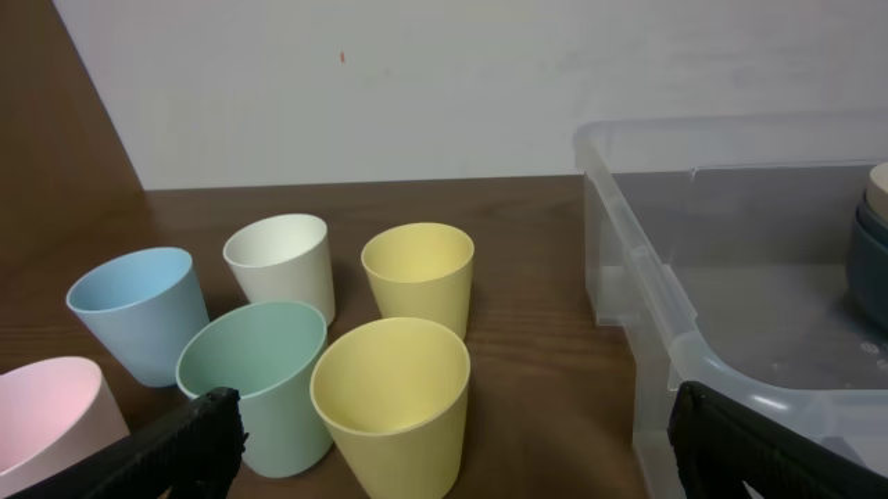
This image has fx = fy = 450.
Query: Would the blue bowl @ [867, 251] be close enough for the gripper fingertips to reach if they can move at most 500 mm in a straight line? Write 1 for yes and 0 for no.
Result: 1
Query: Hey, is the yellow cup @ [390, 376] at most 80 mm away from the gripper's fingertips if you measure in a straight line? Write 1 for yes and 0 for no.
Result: 0
